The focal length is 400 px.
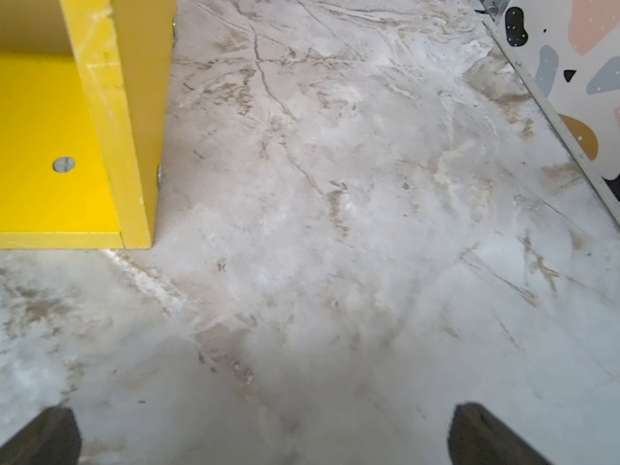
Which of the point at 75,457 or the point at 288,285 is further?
the point at 288,285

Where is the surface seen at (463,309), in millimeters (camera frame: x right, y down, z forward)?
(70, 33, 198)

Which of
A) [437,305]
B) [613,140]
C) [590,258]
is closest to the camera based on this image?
[437,305]

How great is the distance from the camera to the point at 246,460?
144 mm

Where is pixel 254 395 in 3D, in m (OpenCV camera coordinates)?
(-0.022, 0.058, 0.155)

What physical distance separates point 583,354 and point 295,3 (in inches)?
11.21

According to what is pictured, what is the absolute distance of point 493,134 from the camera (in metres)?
0.273

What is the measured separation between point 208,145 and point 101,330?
0.343 ft

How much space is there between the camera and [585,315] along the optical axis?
0.698ft

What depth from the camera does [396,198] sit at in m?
0.224

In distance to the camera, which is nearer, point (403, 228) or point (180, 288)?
point (180, 288)

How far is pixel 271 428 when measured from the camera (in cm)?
15.1

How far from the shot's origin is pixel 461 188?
24.0 centimetres

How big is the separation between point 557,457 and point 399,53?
9.74 inches

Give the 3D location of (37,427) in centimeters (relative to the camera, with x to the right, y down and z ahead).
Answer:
(-5.8, 3.9, 8.2)

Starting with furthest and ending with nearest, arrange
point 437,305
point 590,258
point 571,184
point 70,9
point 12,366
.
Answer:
point 571,184 → point 590,258 → point 437,305 → point 12,366 → point 70,9

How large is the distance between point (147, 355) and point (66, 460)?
0.208 ft

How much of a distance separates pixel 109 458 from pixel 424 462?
0.113m

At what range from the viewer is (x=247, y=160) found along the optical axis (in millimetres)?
214

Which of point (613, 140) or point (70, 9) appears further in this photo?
point (613, 140)

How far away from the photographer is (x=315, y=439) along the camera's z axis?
15.3cm

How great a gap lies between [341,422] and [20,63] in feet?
0.774

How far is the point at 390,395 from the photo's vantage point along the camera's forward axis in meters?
0.168
